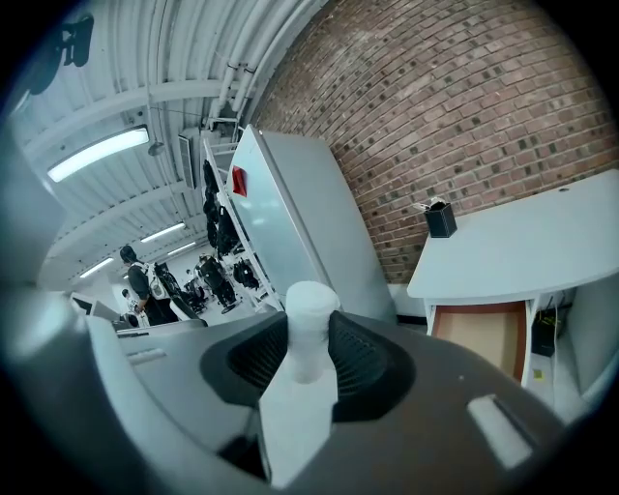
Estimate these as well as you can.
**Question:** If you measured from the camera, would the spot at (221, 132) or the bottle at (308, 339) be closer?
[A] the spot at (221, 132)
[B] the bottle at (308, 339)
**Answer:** B

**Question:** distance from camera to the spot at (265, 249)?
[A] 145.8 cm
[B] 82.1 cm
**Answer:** B

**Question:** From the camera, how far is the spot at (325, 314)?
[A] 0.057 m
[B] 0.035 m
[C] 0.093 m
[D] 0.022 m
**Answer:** C

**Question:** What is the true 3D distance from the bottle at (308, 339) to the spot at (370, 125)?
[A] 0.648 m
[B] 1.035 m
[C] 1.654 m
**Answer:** B

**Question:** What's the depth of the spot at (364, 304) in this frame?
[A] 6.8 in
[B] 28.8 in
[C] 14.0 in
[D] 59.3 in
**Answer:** B

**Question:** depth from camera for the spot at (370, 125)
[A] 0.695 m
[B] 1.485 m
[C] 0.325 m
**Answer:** A

